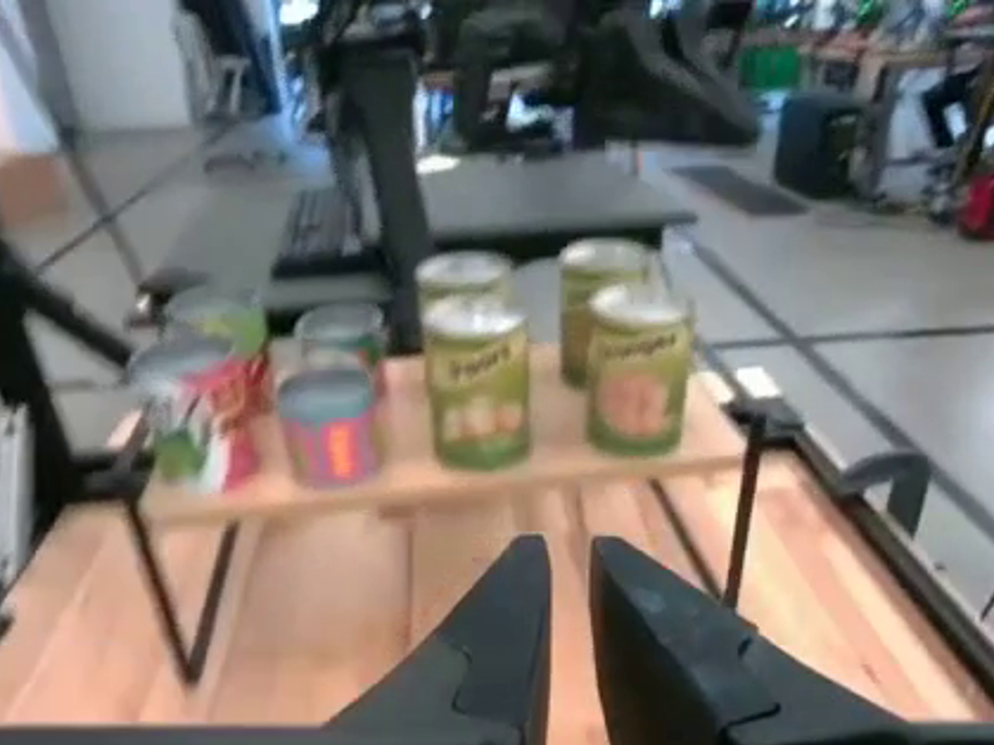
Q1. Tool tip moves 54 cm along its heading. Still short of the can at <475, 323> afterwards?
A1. Nope

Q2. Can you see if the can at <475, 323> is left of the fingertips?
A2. Yep

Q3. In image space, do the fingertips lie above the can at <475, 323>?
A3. Nope

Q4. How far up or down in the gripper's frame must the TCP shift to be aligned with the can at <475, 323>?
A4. 4.6 cm down

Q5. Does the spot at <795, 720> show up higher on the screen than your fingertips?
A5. Nope

